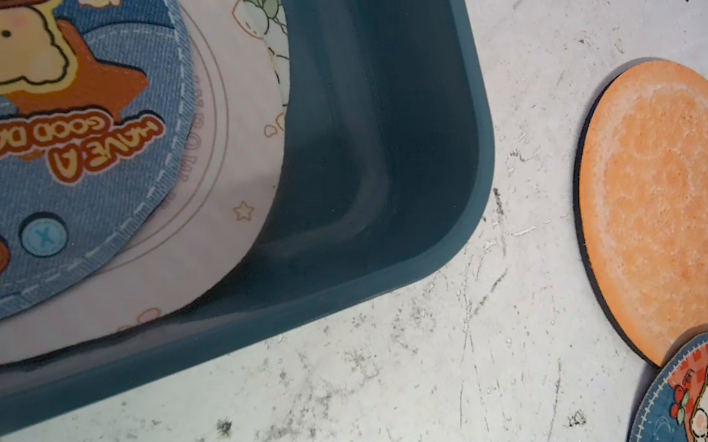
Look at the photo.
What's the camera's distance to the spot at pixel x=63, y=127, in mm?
164 mm.
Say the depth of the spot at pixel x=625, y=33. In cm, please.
31 cm.
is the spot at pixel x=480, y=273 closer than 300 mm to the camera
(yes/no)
Yes.
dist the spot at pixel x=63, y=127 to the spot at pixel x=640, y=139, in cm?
33 cm.
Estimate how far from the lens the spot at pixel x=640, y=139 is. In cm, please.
29 cm.
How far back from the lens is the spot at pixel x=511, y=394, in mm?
231 mm.
